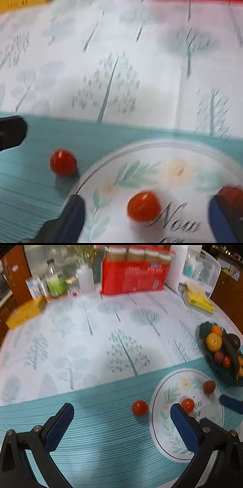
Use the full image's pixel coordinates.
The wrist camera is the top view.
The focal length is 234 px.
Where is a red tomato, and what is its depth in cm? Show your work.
Pixel: (144, 206)
Edge pixels: (126, 207), (162, 207)
Apparent span = 162 - 126 = 36 px
Real span: about 2.9 cm
Depth = focal length * real span / apparent span = 234 * 2.9 / 36 = 18.9 cm
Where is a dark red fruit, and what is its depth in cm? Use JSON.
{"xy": [236, 198], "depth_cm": 17.8}
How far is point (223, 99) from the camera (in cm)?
26.9
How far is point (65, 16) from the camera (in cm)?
41.5
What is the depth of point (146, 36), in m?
0.35
